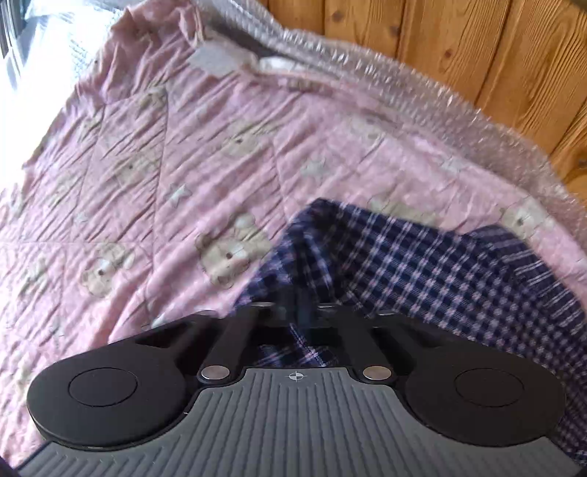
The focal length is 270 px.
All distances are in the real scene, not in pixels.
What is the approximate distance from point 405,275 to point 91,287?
0.807 ft

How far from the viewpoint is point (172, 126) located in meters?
0.273

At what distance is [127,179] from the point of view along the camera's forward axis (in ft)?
0.787

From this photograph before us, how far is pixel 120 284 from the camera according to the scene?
0.592ft

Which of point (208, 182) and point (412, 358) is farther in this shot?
point (208, 182)

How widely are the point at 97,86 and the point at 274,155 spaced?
1.049ft

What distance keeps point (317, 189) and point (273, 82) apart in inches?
6.08

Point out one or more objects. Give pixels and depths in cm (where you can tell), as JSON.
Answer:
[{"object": "wooden headboard", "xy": [459, 55]}, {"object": "quilt", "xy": [183, 165], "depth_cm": 24.3}, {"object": "plaid shirt", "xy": [440, 279], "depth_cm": 17.0}]

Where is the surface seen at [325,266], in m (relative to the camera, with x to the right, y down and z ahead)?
(0.015, 0.013, 0.165)

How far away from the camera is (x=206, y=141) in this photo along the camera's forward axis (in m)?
0.257

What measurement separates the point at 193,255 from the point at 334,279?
0.105m

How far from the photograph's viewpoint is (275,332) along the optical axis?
0.294 ft

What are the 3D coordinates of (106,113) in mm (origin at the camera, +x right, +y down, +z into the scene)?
(-279, -188, 289)

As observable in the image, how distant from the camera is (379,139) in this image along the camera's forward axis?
23.5 cm

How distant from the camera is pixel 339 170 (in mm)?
229

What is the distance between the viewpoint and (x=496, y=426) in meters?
0.037

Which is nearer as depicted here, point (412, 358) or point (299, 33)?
point (412, 358)
